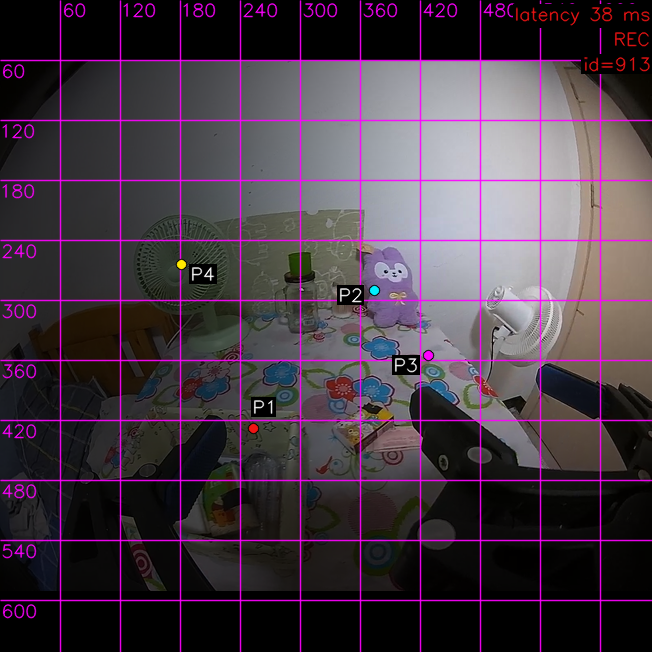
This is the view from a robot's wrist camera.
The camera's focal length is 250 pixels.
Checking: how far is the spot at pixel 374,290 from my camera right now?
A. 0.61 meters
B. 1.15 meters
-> A. 0.61 meters
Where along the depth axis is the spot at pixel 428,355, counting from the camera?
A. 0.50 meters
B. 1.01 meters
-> A. 0.50 meters
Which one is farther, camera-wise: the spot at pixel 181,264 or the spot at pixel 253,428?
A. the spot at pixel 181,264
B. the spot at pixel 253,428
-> A. the spot at pixel 181,264
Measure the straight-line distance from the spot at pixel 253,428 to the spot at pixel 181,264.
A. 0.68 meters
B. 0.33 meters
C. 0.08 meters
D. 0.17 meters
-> B. 0.33 meters
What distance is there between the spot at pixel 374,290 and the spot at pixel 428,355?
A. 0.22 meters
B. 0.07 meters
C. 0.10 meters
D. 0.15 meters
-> A. 0.22 meters
